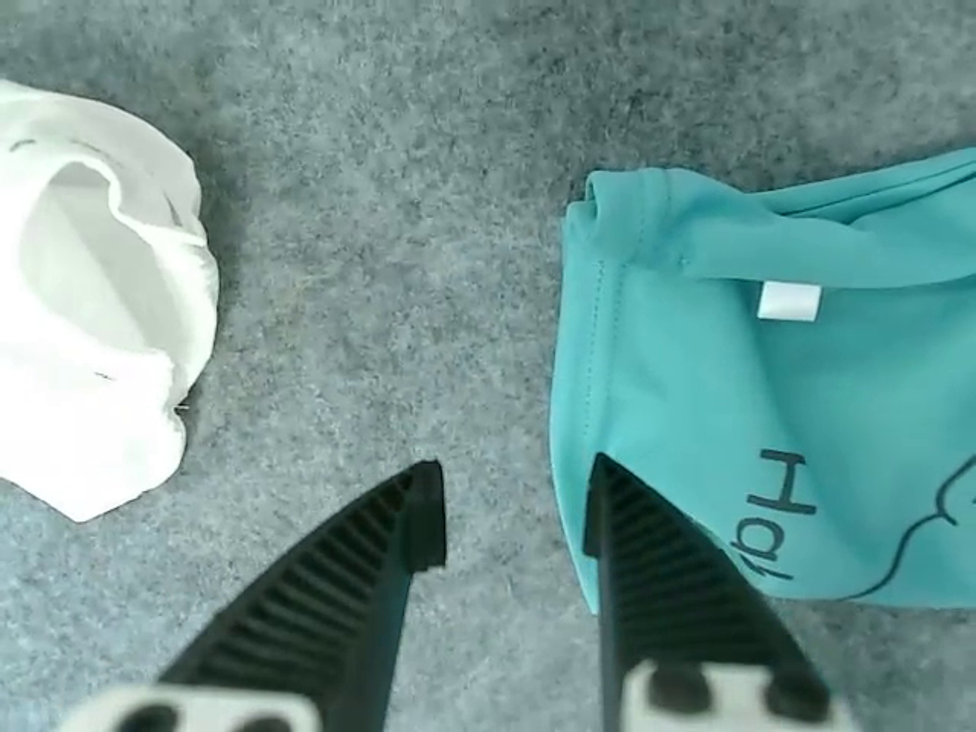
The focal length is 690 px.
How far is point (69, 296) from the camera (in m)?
0.172
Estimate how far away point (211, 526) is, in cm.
23.4
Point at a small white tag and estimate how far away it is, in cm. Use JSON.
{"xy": [789, 302], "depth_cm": 19.2}
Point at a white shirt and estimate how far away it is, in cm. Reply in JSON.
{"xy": [84, 351], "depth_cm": 18.3}
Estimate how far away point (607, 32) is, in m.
0.191
